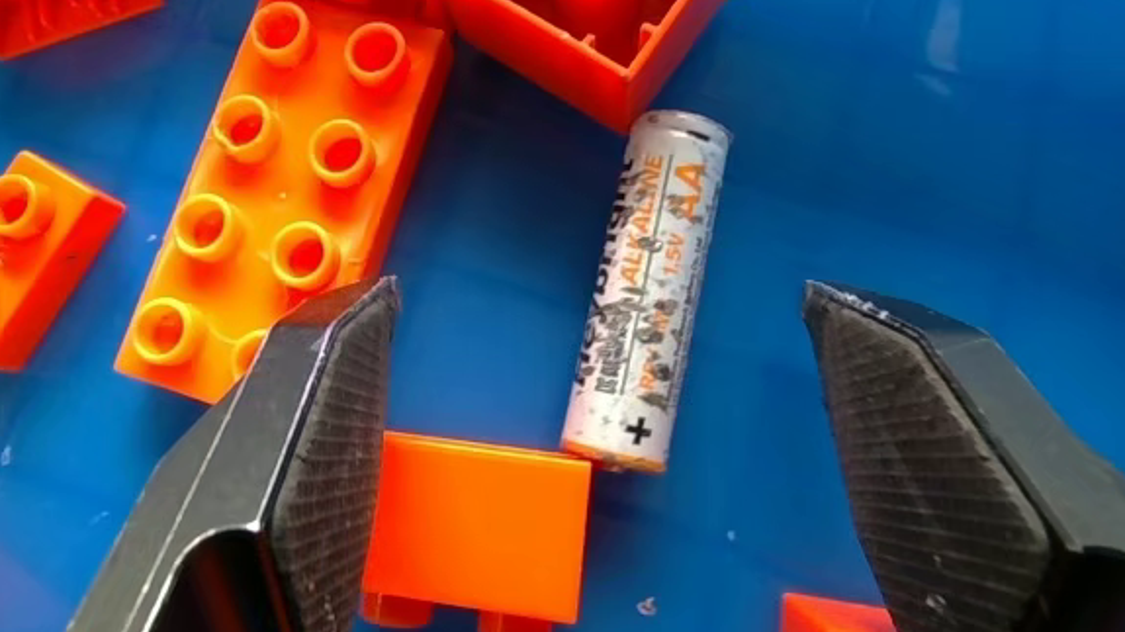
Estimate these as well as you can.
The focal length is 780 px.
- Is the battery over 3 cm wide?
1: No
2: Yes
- 1
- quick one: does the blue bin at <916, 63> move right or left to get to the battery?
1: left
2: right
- 1
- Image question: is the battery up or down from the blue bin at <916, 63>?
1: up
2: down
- 2
